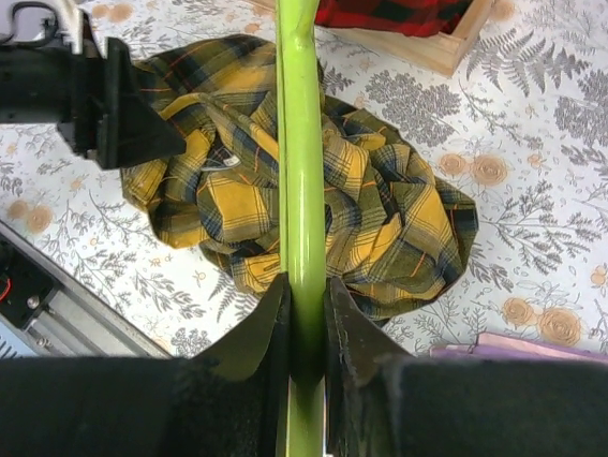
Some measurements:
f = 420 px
Which is the more faraway one, the surface at [607, 32] or the shirt at [383, 214]?

The surface at [607, 32].

Estimate the camera's range to the surface at [264, 101].

17.0 inches.

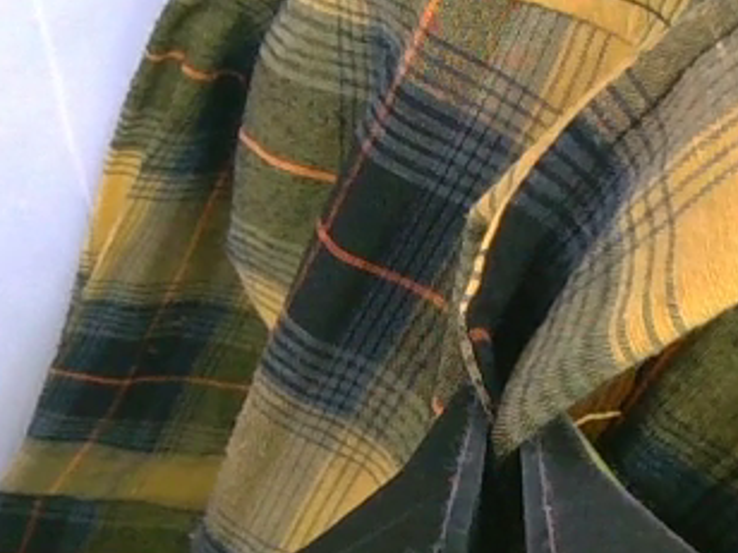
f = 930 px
Which is the more faraway one, the surface at [691, 163] or the surface at [511, 278]?

The surface at [511, 278].

Estimate the camera's range to the surface at [612, 27].

6.1 inches.

